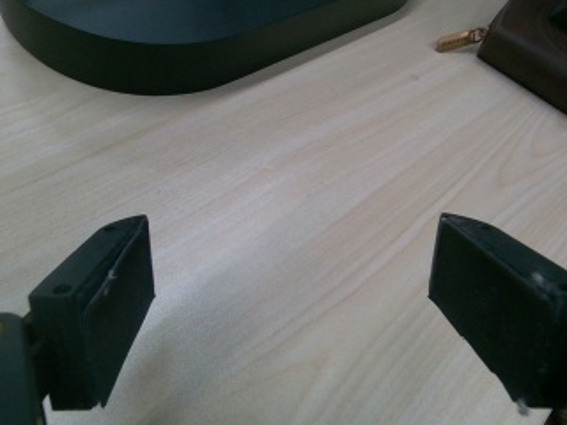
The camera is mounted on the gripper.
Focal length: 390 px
(1) Camera distance of the point at (482,296) (cm)? Answer in JSON.
Solution: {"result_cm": 8.1}
(2) Who is nearer to the camera, the point at (450,395) or the point at (443,245)? Answer in JSON.
Solution: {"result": "point at (443,245)"}
(3) dist the point at (450,395) to the pouch seen at (564,61) (cm)? Answer in JSON.
Solution: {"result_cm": 21.9}
(4) Estimate how far from the lens the pouch seen at (564,61) is. (Unit: cm) Answer in JSON.
Solution: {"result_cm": 24.7}
(5) At what distance from the camera does the point at (186,27) appear (cm)? Answer in JSON.
Solution: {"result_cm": 16.7}
(6) Guess how far the point at (208,257) is from the lens. (Unit: cm) Answer in JSON.
Solution: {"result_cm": 14.8}
